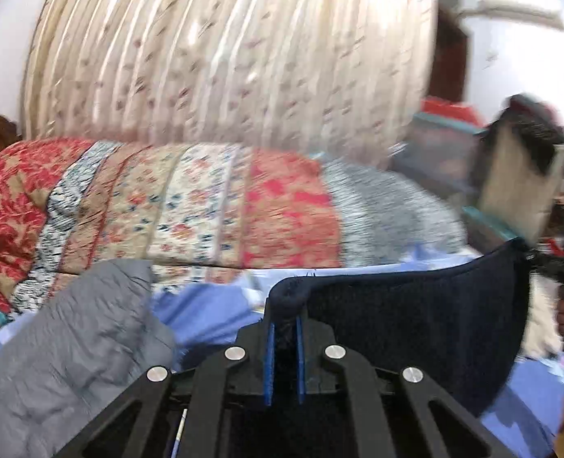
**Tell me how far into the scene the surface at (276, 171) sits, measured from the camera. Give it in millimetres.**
roughly 677 millimetres

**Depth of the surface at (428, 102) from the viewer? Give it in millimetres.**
roughly 1205 millimetres

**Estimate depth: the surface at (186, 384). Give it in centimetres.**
roughly 6.0 centimetres

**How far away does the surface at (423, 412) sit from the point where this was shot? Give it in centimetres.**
roughly 4.1 centimetres

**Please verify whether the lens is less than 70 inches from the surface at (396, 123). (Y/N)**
Y

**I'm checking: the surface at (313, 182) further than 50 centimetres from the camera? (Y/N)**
Y

